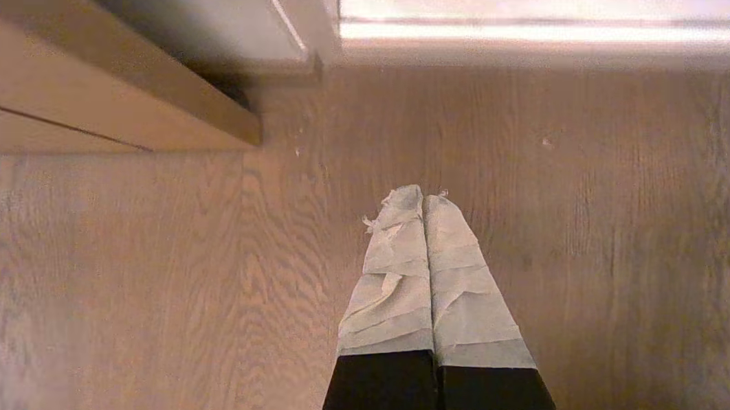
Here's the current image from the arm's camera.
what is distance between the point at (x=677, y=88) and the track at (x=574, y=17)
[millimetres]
192 mm
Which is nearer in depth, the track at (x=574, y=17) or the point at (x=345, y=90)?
the track at (x=574, y=17)
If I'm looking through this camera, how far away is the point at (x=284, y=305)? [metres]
0.626 m
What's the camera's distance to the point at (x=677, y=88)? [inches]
23.6 in
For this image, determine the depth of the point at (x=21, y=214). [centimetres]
65.7 cm
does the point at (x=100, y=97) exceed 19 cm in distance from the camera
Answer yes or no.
yes
